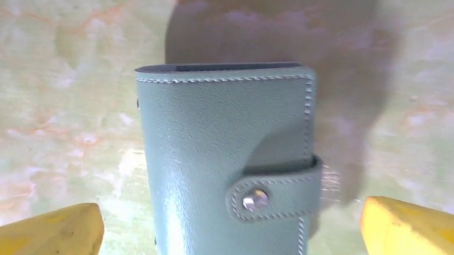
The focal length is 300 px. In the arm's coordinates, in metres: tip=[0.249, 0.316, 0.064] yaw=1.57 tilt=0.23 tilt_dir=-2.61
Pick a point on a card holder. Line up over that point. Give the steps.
Card holder: at (231, 182)
Going straight down, the gripper lands at: (238, 177)
Offset right in the image ≈ -0.003 m
Offset up in the image ≈ -0.002 m
Image right, in the arm's axes = (cos(yaw), sin(yaw)) = (cos(1.57), sin(1.57)) = (0.001, 1.000)
Image up, in the arm's axes = (-sin(yaw), cos(yaw)) = (-1.000, 0.001)
Move = offset right * image right + offset up * image up = -0.003 * (0.001, 1.000) + (-0.002) * (-1.000, 0.001) = (0.002, -0.003) m
Goal = tip + move = (0.249, 0.316) + (0.002, -0.003) = (0.251, 0.313) m
Distance to move = sqrt(0.002^2 + (-0.003)^2) = 0.004 m
Lined up before the move (within 0.02 m)? 0.004 < 0.02, so yes
